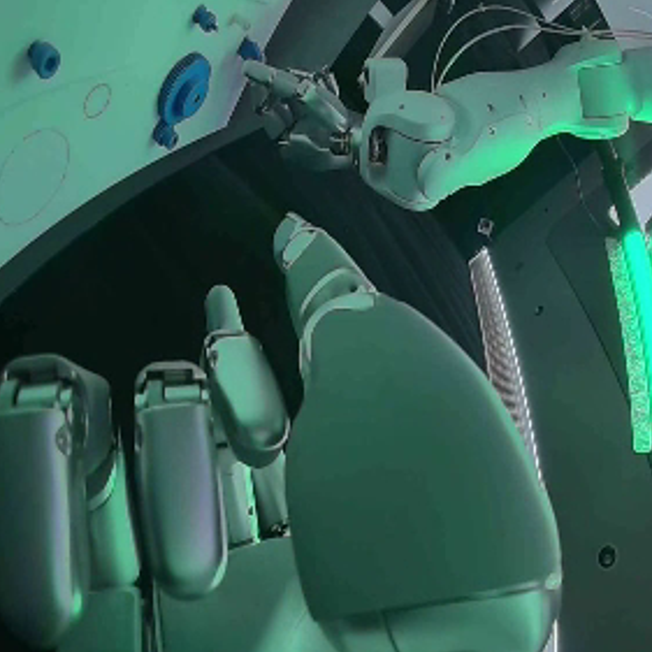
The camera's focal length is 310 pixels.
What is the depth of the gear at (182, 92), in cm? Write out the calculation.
Physical size: about 6.0 cm
Edge pixels: (167, 124), (201, 56)
Size in the image = sqrt((201 - 167)^2 + (124 - 56)^2) = 76 px
Distance = focal length * physical size / size in the image = 310 * 6.0 / 76 = 24.5 cm
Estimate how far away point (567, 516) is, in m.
1.095
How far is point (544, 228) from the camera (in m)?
2.116
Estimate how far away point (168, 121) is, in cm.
24.7
